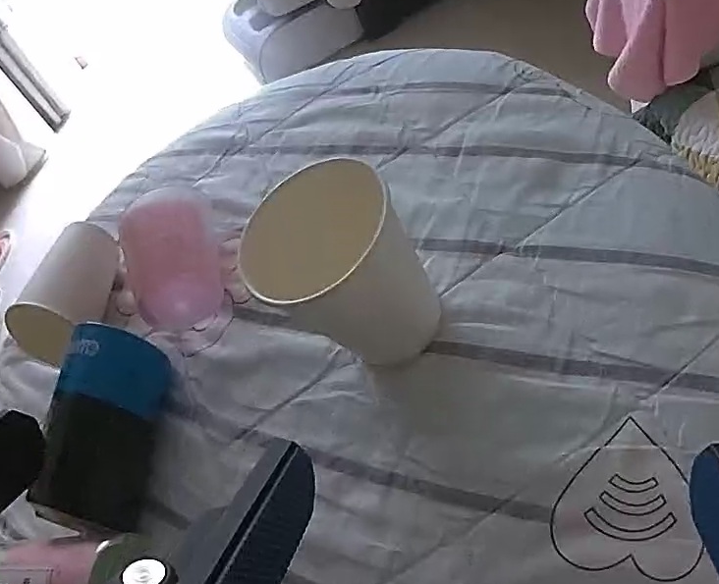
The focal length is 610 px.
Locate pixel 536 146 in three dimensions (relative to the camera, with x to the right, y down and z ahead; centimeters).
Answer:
(10.0, -8.5, 33.4)

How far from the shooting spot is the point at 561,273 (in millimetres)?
284

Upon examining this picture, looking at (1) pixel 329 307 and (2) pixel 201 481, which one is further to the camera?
(2) pixel 201 481

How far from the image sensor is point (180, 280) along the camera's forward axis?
0.34 m

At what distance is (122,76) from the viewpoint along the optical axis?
2.52 metres

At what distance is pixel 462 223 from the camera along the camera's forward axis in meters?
0.33

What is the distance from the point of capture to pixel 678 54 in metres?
0.69

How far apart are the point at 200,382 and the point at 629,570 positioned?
9.89 inches

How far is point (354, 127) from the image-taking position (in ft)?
1.34

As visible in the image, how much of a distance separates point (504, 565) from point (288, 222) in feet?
0.57

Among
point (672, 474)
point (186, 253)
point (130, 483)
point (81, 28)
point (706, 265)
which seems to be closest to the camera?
point (672, 474)

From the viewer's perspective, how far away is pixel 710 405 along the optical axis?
8.62 inches

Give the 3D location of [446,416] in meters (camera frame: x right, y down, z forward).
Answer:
(0.039, 0.057, 0.271)

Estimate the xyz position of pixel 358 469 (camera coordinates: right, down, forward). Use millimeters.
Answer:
(-3, 82, 276)

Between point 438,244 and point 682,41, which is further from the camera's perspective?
point 682,41

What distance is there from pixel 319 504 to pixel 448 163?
8.18 inches

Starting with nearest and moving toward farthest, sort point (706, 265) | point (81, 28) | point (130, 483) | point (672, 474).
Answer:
1. point (672, 474)
2. point (706, 265)
3. point (130, 483)
4. point (81, 28)

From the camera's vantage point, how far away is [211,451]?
31.9cm

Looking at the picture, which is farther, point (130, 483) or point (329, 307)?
point (130, 483)

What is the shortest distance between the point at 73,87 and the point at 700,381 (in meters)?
3.13

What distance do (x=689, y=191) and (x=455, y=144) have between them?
143 mm

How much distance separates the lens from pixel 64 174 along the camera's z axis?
7.318 ft
